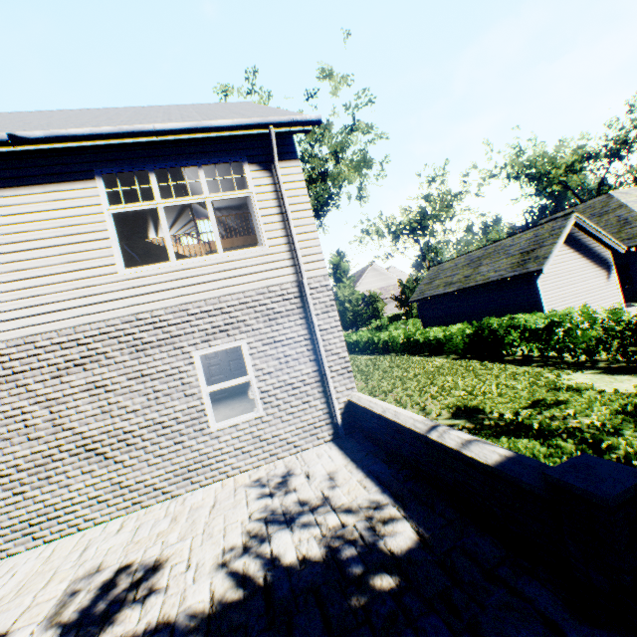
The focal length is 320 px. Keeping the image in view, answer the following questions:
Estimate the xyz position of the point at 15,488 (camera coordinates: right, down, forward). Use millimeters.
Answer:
(-5100, 2856, 5359)

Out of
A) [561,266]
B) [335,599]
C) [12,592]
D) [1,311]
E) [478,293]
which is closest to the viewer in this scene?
[335,599]

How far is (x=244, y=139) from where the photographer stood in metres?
6.86

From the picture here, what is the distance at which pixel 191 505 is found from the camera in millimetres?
5496

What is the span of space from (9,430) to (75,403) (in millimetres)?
1017

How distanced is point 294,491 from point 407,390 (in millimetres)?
4965

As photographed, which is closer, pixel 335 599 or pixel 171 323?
pixel 335 599

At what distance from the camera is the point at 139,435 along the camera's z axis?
590cm

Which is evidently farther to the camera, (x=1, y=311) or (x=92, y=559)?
(x=1, y=311)

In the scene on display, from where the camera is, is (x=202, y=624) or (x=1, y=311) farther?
(x=1, y=311)

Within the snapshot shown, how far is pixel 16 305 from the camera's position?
18.3ft

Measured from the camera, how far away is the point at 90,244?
5934mm

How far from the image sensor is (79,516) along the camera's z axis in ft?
18.2

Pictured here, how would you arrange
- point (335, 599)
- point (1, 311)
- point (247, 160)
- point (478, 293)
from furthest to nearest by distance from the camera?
1. point (478, 293)
2. point (247, 160)
3. point (1, 311)
4. point (335, 599)

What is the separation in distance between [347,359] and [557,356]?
8977mm

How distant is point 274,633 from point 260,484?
9.70 feet

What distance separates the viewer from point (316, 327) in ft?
22.3

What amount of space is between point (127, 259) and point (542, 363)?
1610cm

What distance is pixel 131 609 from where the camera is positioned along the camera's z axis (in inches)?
136

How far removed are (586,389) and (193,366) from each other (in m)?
8.94

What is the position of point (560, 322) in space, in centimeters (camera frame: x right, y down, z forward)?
(841, 16, 1105)

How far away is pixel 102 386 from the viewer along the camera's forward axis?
580 cm

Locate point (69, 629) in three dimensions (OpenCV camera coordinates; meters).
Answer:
(-2.65, 3.31, 3.38)
